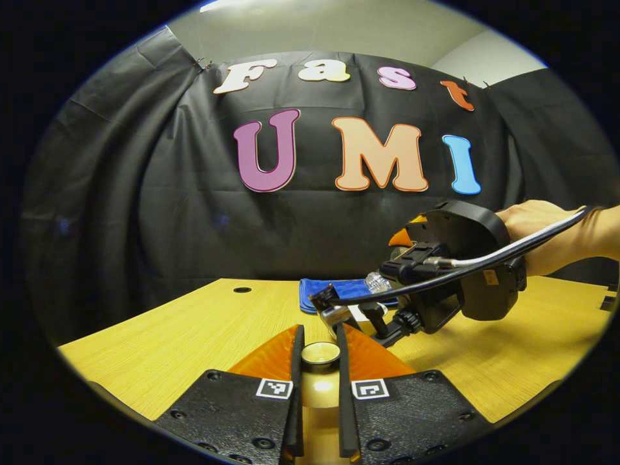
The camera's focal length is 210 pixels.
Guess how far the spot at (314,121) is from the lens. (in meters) 0.659 m
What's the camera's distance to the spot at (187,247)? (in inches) 25.4 in
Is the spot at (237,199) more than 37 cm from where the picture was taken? yes
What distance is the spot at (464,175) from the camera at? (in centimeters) 63.3 cm
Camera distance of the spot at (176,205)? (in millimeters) 622 mm
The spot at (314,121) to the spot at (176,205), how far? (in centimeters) 60.0 cm
